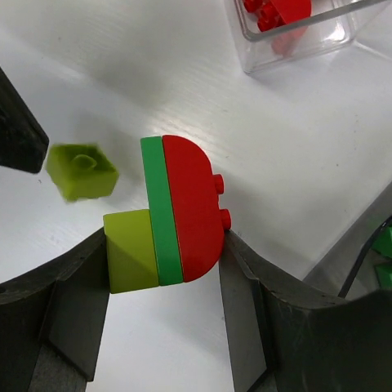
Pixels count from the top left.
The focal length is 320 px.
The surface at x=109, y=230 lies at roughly 12.8 centimeters from the camera.
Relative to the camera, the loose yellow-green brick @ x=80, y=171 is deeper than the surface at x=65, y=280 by 10.5 centimeters.
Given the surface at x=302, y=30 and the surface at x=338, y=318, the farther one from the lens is the surface at x=302, y=30.
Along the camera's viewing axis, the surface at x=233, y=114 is 22.4 centimeters out.
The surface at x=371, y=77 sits 21.4 centimeters from the camera.
